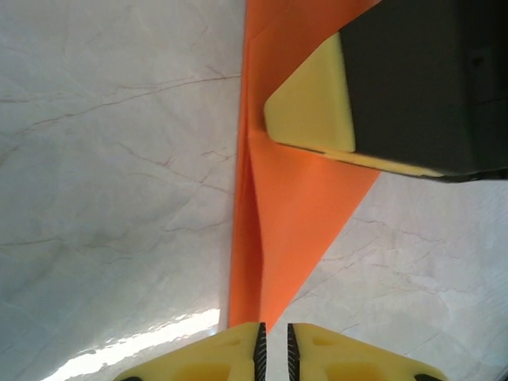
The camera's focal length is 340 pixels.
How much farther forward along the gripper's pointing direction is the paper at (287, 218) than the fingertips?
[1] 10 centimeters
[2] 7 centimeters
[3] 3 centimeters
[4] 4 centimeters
[2] 7 centimeters
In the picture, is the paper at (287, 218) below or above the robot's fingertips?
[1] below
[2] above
[2] above
